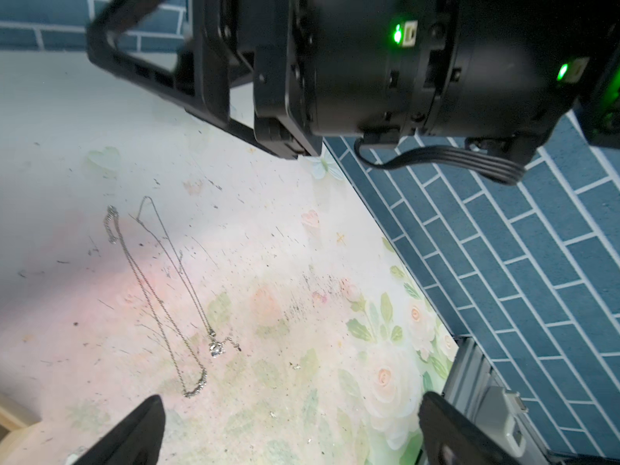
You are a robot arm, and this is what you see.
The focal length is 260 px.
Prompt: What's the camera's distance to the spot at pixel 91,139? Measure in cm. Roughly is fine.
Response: 30 centimeters

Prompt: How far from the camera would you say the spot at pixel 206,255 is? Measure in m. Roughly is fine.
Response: 0.32 meters

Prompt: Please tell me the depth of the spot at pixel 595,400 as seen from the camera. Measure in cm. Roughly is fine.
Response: 48 centimeters

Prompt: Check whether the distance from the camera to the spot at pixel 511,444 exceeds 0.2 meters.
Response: yes

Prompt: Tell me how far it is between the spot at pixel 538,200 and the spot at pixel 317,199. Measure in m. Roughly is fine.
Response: 0.34 meters

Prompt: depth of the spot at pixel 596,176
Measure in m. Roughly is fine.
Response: 0.38 meters

